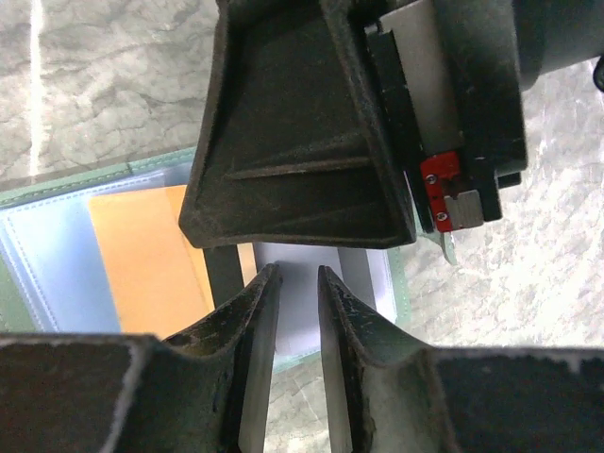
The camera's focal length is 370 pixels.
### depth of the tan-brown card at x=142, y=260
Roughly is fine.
About 0.14m

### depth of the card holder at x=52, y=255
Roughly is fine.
About 0.13m

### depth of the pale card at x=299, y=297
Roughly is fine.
About 0.16m

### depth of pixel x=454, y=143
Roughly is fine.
About 0.07m

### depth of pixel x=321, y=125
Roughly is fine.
About 0.09m

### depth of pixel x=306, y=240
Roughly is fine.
About 0.10m

